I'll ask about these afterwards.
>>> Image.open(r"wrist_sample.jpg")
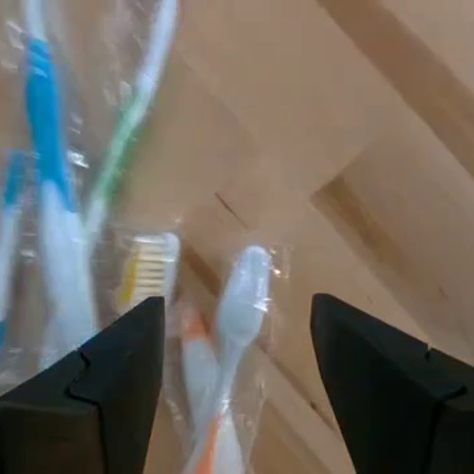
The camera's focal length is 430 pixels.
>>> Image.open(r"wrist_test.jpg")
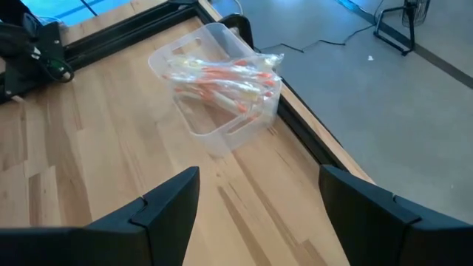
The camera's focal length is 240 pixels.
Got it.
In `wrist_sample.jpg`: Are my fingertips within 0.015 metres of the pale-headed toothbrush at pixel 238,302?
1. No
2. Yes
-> 1.
